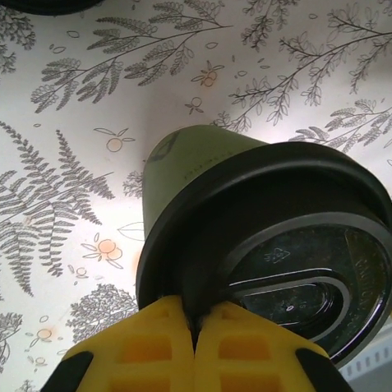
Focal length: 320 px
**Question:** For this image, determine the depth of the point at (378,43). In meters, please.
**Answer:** 0.198 meters.

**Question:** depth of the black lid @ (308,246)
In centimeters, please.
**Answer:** 8.7 centimeters.

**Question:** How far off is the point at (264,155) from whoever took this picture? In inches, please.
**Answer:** 3.3 inches.

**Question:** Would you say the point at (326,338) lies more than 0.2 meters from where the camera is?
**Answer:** No.

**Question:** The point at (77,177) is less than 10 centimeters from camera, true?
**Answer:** No.

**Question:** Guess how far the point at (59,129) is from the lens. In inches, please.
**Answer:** 6.6 inches.

